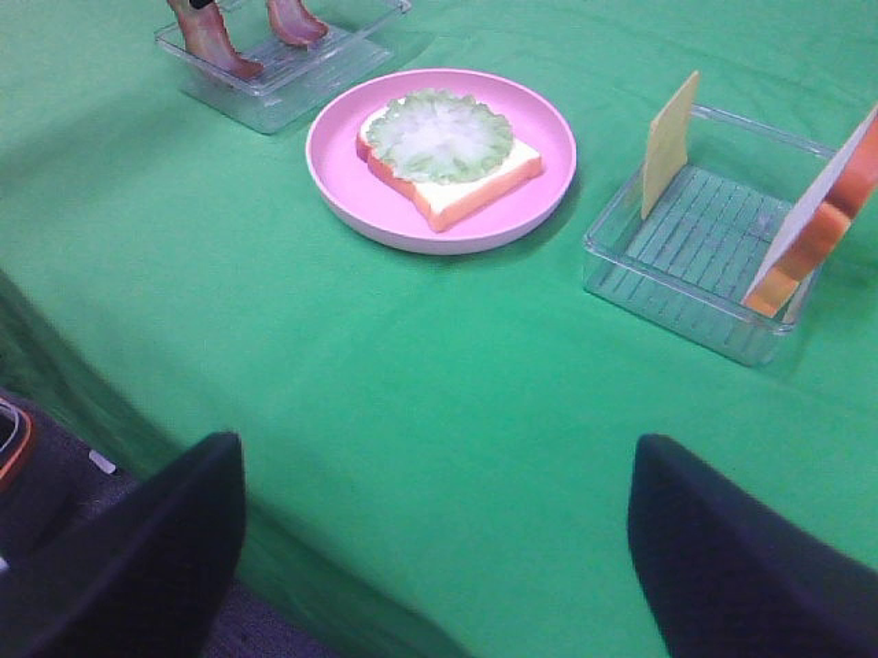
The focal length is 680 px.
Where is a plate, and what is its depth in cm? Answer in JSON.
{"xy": [376, 211], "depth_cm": 50.3}
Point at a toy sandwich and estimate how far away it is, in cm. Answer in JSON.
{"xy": [449, 154], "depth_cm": 51.4}
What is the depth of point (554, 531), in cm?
35.4
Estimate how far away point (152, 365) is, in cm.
41.9
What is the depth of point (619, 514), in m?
0.360
